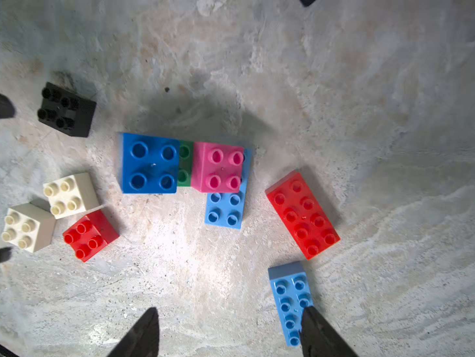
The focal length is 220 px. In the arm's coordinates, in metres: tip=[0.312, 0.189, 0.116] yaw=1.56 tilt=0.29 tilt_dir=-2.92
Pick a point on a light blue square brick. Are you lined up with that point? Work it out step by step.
Light blue square brick: at (224, 210)
Going straight down, the gripper lands at: (235, 228)
Gap right in the picture ≈ -0.009 m
Gap up in the picture ≈ 0.020 m
Picture right, in the arm's axes = (cos(yaw), sin(yaw)) = (cos(1.56), sin(1.56)) = (0.011, 1.000)
Picture up, in the arm's axes = (-sin(yaw), cos(yaw)) = (-1.000, 0.011)
Move = gap right × picture right + gap up × picture up = -0.009 × (0.011, 1.000) + 0.020 × (-1.000, 0.011) = (-0.020, -0.009) m
New position = tip + move = (0.312, 0.189) + (-0.020, -0.009) = (0.292, 0.180) m
Length of the move = √((-0.020)² + (-0.009)²) = 0.022 m
Lined up (within 0.02 m)? 0.022 ≥ 0.02, so no
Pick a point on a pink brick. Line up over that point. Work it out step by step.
Pink brick: at (218, 166)
Going straight down, the gripper lands at: (235, 228)
Gap right in the picture ≈ -0.013 m
Gap up in the picture ≈ 0.056 m
Picture right, in the arm's axes = (cos(yaw), sin(yaw)) = (cos(1.56), sin(1.56)) = (0.011, 1.000)
Picture up, in the arm's axes = (-sin(yaw), cos(yaw)) = (-1.000, 0.011)
Move = gap right × picture right + gap up × picture up = -0.013 × (0.011, 1.000) + 0.056 × (-1.000, 0.011) = (-0.056, -0.012) m
New position = tip + move = (0.312, 0.189) + (-0.056, -0.012) = (0.256, 0.177) m
Length of the move = √((-0.056)² + (-0.012)²) = 0.057 m
Lined up already (within 0.02 m)? 0.057 ≥ 0.02, so no
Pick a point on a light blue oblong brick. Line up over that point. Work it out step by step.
Light blue oblong brick: at (289, 299)
Going straight down, the gripper lands at: (235, 228)
Gap right in the picture ≈ 0.047 m
Gap up in the picture ≈ -0.052 m
Picture right, in the arm's axes = (cos(yaw), sin(yaw)) = (cos(1.56), sin(1.56)) = (0.011, 1.000)
Picture up, in the arm's axes = (-sin(yaw), cos(yaw)) = (-1.000, 0.011)
Move = gap right × picture right + gap up × picture up = 0.047 × (0.011, 1.000) + (-0.052) × (-1.000, 0.011) = (0.053, 0.046) m
New position = tip + move = (0.312, 0.189) + (0.053, 0.046) = (0.365, 0.235) m
Length of the move = √(0.053² + 0.046²) = 0.070 m
Lined up already (within 0.02 m)? 0.070 ≥ 0.02, so no
